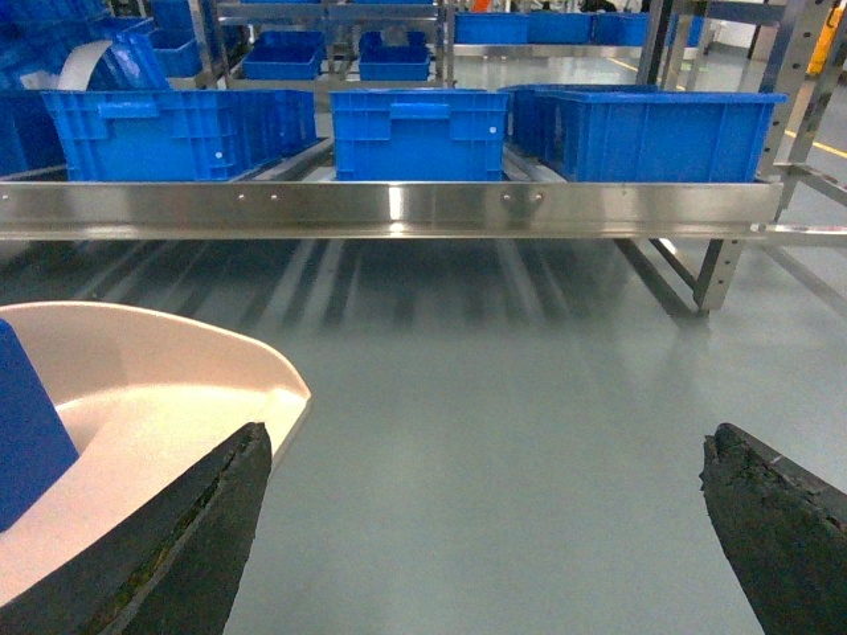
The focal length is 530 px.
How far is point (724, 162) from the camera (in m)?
0.959
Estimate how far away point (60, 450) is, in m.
0.246
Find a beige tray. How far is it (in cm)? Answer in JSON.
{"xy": [148, 386], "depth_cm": 28.5}
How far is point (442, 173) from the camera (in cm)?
95.3
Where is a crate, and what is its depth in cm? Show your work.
Pixel: (395, 135)
Edges: (335, 135), (503, 135)
Size in the image = 503 - 335 = 168 px
Physical size ~ 29.0 cm
Distance from the camera = focal length * physical size / size in the image = 530 * 29.0 / 168 = 91.5 cm
